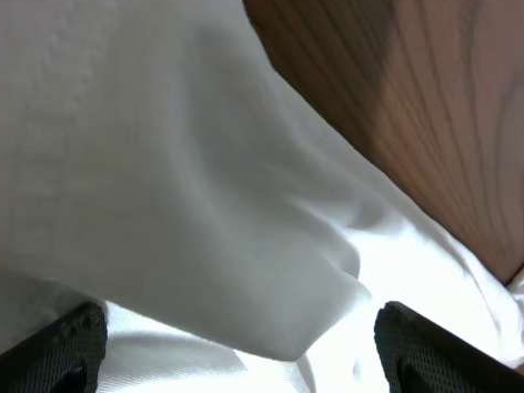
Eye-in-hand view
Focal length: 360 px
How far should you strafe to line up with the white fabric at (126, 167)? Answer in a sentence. To line the gripper up with the white fabric at (126, 167), it needs to move 25 millimeters left.
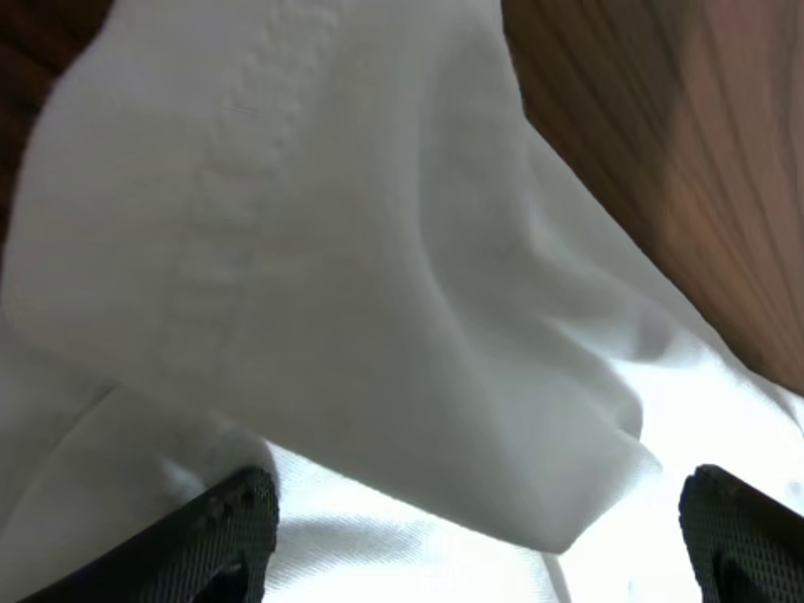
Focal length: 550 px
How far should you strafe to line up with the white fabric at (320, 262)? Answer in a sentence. To line the gripper up with the white fabric at (320, 262), it needs to move 23 millimeters left.
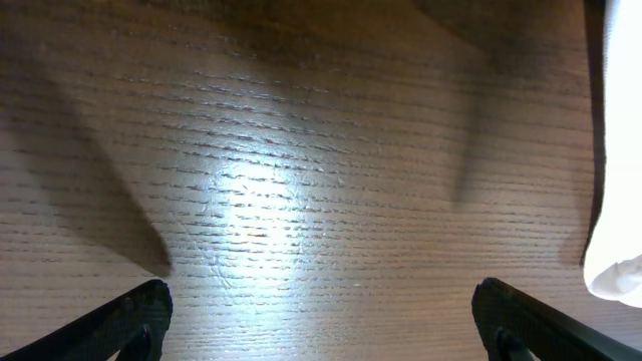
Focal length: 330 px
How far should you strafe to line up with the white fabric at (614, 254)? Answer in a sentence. To line the gripper up with the white fabric at (614, 254), it needs to move 135 millimeters right.
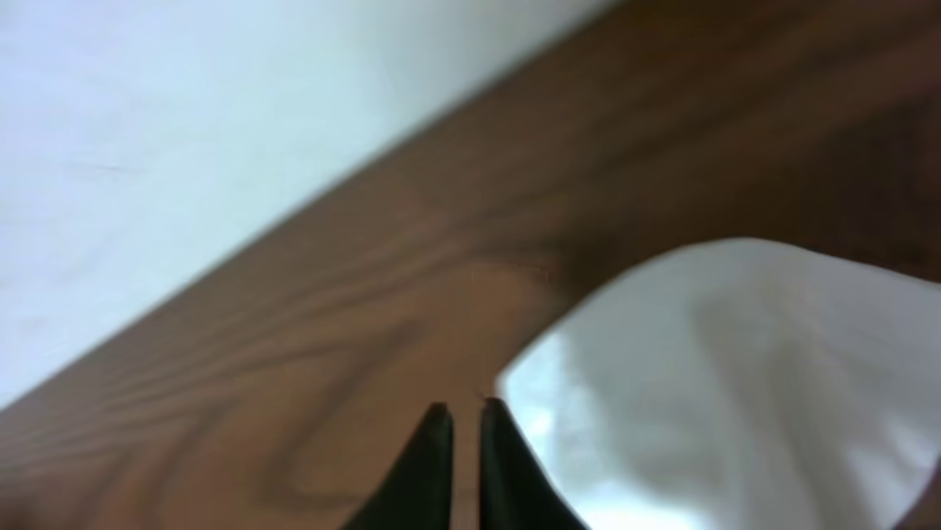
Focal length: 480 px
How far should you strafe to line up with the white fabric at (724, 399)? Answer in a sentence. To line the gripper up with the white fabric at (724, 399), it needs to move 66 millimeters right.
